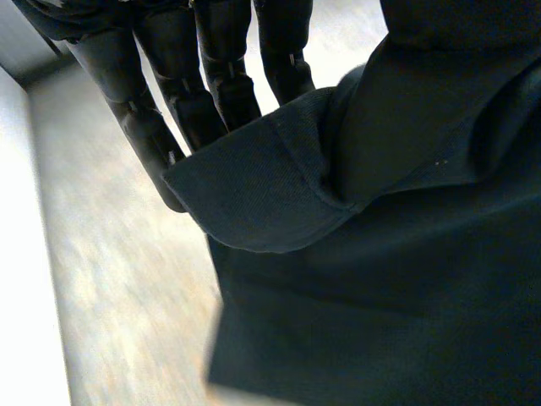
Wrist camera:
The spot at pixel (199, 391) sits 58 cm from the camera.
